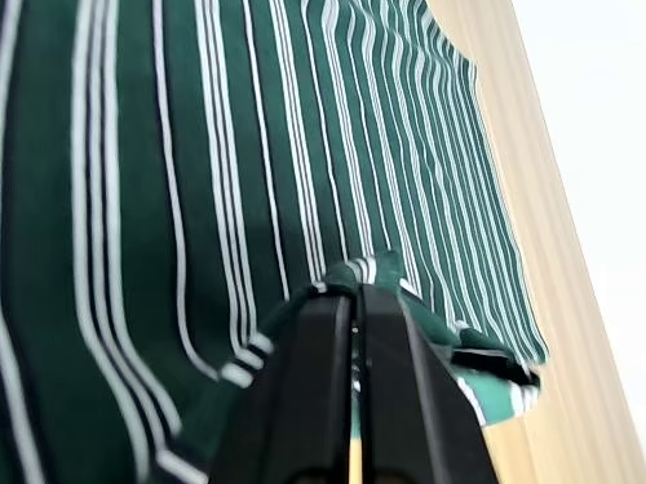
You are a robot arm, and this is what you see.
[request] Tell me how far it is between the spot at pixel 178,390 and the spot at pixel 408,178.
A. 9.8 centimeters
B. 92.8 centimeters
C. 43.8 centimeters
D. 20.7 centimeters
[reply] D.
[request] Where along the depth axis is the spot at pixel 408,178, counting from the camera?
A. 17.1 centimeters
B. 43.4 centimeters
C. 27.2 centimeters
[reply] C.
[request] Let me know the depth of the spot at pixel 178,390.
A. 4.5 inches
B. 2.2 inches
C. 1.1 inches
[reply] A.
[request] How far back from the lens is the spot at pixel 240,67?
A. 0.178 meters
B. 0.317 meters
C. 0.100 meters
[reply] A.
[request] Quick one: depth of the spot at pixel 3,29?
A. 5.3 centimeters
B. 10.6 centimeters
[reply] B.
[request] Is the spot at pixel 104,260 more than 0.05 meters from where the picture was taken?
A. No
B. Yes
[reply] B.
